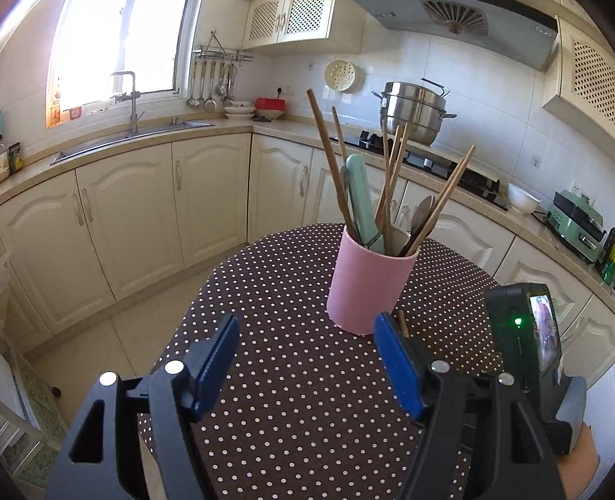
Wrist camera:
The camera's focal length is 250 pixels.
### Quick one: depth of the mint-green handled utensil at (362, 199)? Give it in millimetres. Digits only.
238

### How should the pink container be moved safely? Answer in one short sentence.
Grip it firmly around its body and keep it upright so the utensils inside don't tip out.

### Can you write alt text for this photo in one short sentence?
A pink container of utensils stands on a polka-dot table in a kitchen with cream cabinets.

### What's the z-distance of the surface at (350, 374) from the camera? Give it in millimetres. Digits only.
222

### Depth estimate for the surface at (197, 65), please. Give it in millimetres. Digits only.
1125

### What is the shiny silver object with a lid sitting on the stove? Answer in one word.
Pot

